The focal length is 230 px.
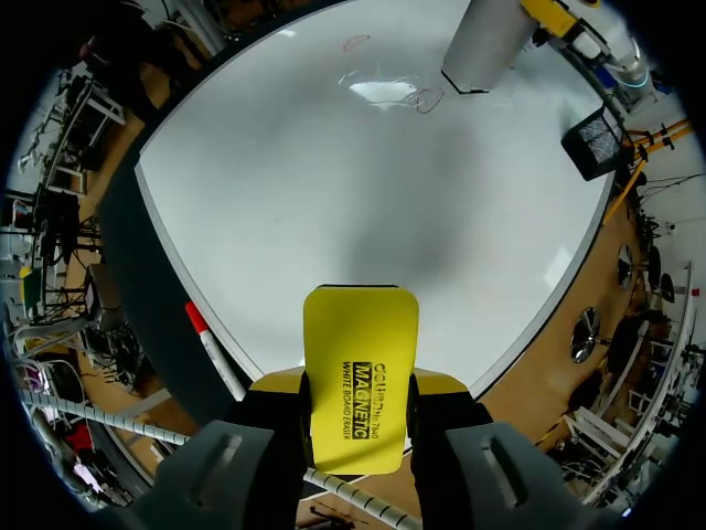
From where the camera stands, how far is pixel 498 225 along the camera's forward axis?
0.202 meters

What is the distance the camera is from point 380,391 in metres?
0.087

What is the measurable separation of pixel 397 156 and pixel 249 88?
0.227 meters

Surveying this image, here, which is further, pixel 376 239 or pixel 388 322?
pixel 376 239

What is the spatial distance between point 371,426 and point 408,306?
5.6 cm

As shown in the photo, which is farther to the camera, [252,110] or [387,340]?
[252,110]

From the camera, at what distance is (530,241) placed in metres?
0.200

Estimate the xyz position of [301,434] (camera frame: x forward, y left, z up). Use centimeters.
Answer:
(5.9, 1.8, -5.2)

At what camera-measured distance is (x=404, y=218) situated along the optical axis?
0.206 meters

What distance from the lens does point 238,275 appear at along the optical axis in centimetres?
21.1

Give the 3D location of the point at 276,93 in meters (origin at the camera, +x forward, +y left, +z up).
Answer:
(0.214, 0.103, 0.220)

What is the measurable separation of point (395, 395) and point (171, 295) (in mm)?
278

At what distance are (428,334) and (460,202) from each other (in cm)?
12.9

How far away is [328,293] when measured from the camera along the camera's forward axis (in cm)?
9.1

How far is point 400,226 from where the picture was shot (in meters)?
0.206

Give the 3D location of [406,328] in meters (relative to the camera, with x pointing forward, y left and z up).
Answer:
(0.090, -0.019, -0.023)

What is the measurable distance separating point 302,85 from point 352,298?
0.901 ft

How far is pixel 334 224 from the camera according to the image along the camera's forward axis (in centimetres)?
20.8

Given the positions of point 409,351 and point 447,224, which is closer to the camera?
point 409,351

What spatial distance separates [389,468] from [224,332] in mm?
205

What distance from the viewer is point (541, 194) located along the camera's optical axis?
20.0 cm
